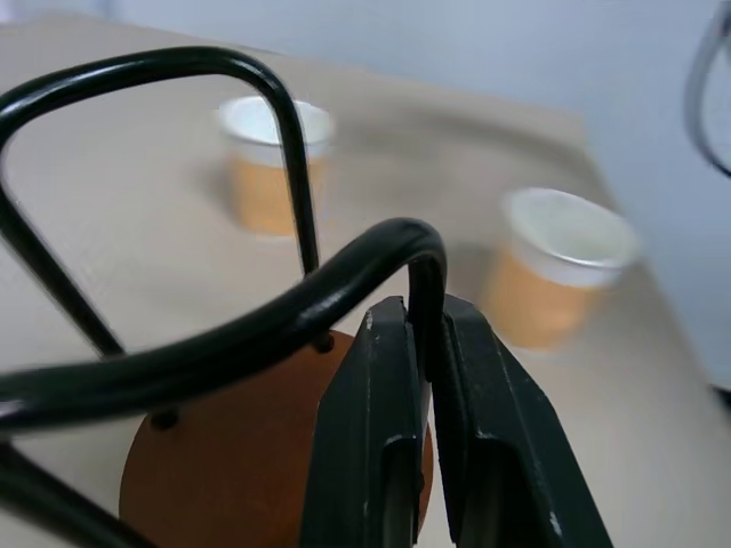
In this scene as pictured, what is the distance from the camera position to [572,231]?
276mm

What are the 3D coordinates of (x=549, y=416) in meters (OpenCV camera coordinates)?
(0.026, 0.020, 0.063)

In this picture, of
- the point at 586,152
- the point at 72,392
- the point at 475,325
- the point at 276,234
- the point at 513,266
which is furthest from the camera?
the point at 586,152

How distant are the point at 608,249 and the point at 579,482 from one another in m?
0.24

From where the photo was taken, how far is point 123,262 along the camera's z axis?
29.5 cm

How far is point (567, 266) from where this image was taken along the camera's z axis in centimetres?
22.8

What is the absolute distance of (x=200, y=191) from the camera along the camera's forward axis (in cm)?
36.1

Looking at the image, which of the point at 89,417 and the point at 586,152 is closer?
the point at 89,417

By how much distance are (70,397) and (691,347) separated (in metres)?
0.36

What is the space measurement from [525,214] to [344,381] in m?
0.23

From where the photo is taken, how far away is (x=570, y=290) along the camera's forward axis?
23.7 centimetres

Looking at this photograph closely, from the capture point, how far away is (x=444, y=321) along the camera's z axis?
7.8 centimetres

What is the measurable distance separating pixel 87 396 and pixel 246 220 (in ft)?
0.95

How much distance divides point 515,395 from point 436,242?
0.085ft

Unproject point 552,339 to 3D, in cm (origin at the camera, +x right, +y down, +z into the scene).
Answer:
(11.0, 3.8, 26.7)

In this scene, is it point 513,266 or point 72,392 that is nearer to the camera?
point 72,392

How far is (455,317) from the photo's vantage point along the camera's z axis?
0.258 ft

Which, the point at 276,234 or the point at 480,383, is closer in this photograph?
the point at 480,383

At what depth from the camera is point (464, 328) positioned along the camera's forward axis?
7.6 centimetres

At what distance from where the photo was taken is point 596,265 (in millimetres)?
236

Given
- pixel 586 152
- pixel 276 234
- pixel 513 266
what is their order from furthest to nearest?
pixel 586 152, pixel 276 234, pixel 513 266

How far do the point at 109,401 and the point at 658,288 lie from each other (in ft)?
1.26

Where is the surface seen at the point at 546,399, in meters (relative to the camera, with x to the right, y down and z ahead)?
(0.026, 0.018, 0.065)
